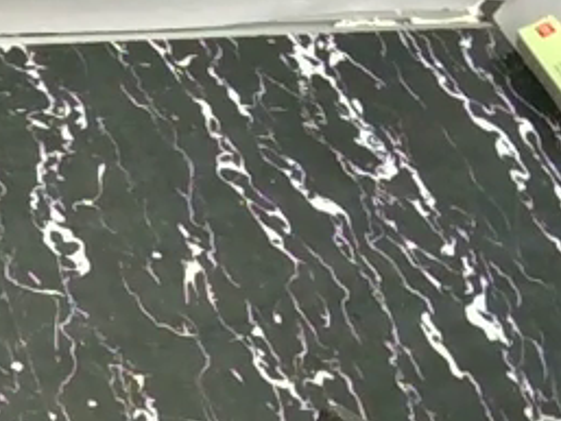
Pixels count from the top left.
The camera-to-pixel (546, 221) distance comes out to 33.3 inches.
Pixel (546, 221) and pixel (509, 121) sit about 4.4 inches from each other.
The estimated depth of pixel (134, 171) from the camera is 26.1 inches.
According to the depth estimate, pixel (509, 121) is 35.9 inches from the camera.
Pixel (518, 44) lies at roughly 38.5 inches from the camera.
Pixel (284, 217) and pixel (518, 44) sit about 15.0 inches from each other.
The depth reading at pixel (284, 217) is 27.7 inches.
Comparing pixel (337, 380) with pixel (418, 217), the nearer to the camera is pixel (337, 380).
